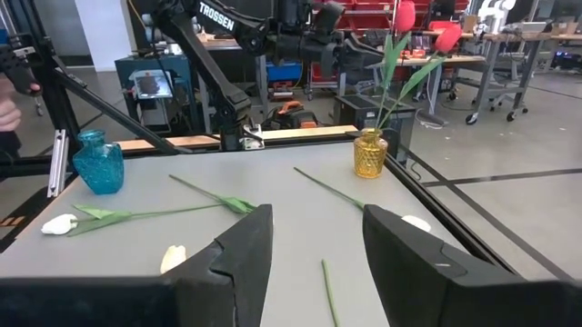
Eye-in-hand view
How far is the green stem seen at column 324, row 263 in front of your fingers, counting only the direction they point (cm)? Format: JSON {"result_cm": 25.0}
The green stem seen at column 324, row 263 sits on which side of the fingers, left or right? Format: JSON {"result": "right"}
